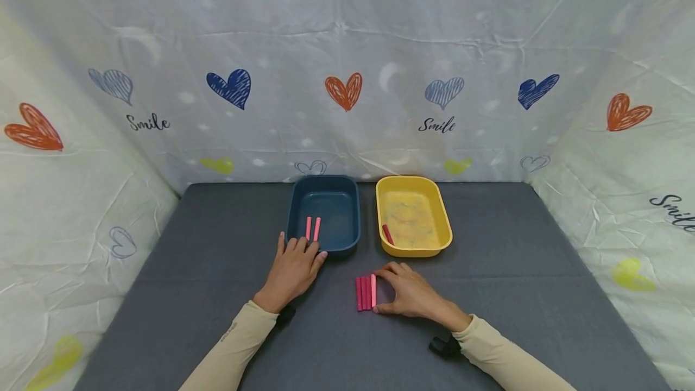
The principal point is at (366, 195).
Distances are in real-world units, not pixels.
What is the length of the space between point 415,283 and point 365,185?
0.344 metres

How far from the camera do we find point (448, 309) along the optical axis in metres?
0.452

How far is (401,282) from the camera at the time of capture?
1.662ft

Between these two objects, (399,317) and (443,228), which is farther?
(443,228)

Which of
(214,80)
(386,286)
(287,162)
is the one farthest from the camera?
(287,162)

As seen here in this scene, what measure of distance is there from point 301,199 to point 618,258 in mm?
729

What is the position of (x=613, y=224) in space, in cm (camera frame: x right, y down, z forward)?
(53.3, 6.9, 57.6)

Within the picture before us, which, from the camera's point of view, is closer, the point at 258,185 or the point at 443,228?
the point at 443,228

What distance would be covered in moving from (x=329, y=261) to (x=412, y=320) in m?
0.218

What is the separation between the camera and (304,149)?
62.7 centimetres

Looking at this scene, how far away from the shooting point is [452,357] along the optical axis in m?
0.470

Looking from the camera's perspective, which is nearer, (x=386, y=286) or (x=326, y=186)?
(x=386, y=286)

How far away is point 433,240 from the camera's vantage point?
65.3 centimetres

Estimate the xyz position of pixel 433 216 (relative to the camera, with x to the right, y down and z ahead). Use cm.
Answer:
(17.7, 6.0, 70.3)

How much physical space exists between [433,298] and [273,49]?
53.7 cm

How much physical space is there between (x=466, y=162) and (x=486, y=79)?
246mm

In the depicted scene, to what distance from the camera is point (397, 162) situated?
0.697 meters

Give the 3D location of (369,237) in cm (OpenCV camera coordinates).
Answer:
(0.9, 11.5, 65.4)

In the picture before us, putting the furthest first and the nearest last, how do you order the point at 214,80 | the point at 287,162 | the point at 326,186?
1. the point at 326,186
2. the point at 287,162
3. the point at 214,80

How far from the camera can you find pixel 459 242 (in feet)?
2.165

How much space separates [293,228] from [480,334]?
1.452ft

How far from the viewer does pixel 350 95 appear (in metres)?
0.527

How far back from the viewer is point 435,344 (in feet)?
1.571
